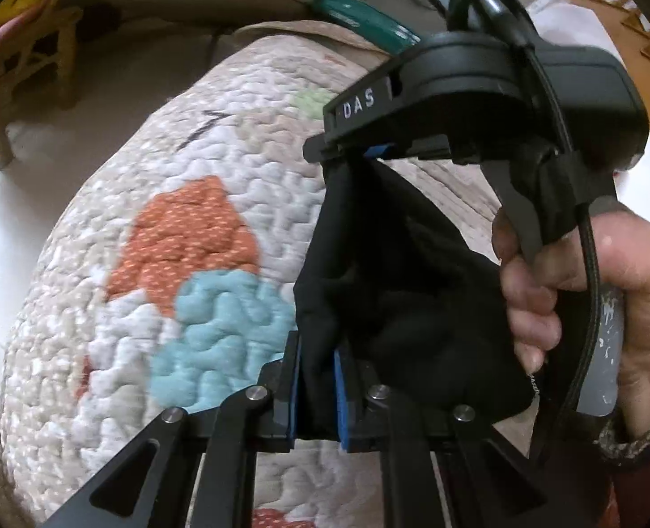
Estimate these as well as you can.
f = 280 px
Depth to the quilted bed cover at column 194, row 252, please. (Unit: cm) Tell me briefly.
I'd estimate 14.4 cm.
